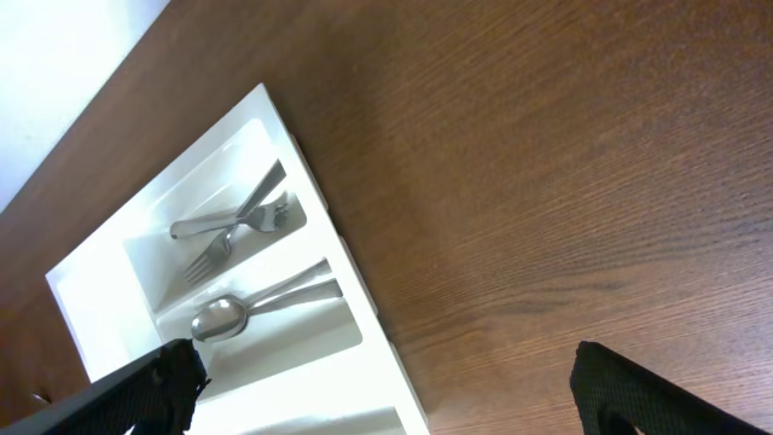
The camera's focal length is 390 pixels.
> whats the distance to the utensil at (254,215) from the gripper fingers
31.6 cm
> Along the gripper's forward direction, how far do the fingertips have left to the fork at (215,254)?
28.9 cm
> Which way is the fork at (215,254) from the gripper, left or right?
Left
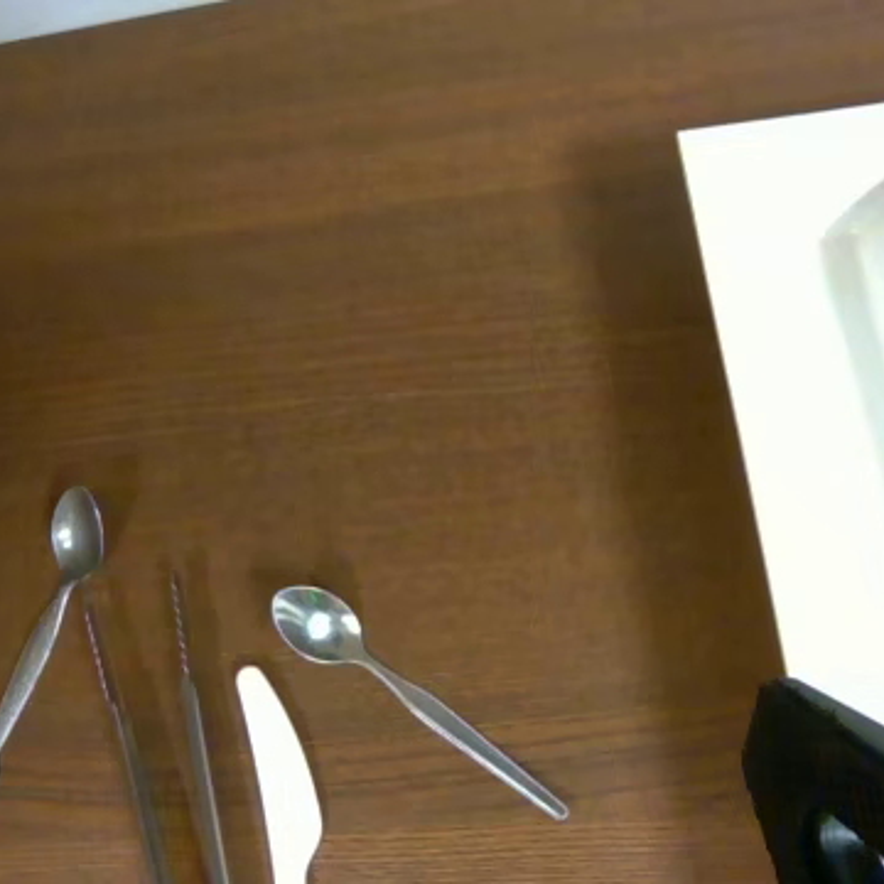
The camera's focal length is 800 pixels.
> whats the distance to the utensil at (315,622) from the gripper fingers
24.2 cm
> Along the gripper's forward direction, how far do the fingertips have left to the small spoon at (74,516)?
23.3 cm
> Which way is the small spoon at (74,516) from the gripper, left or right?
Left
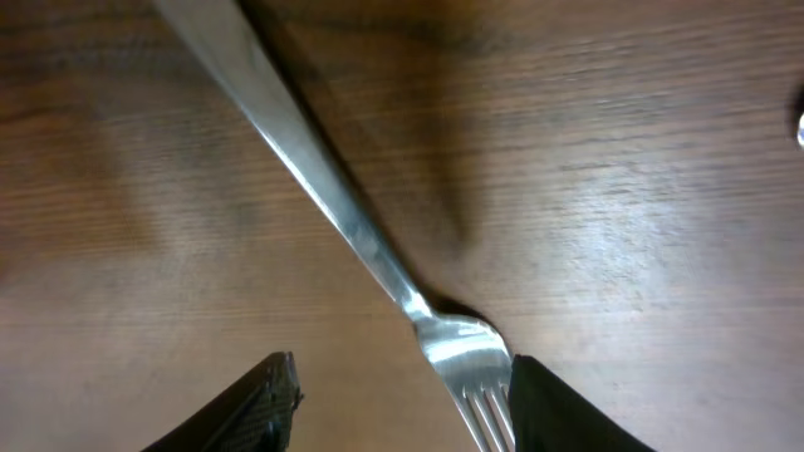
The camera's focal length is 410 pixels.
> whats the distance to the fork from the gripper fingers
4.3 cm
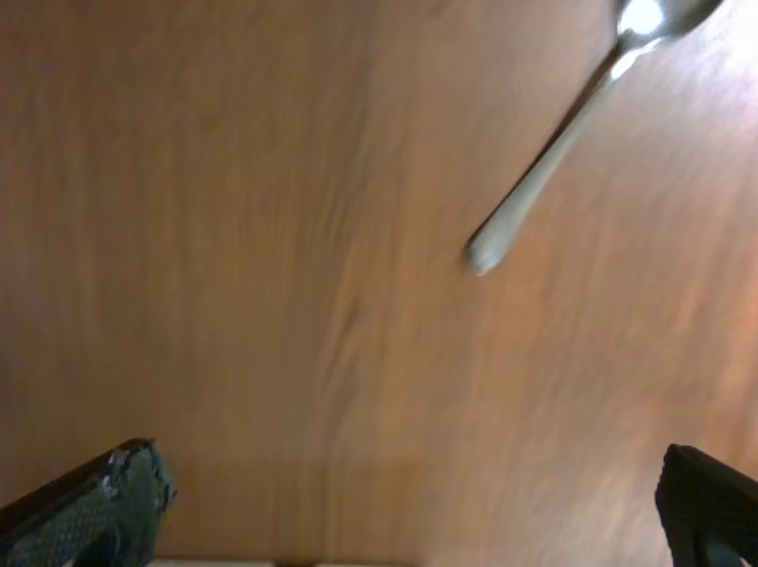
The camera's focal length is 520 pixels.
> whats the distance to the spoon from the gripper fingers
24.2 cm
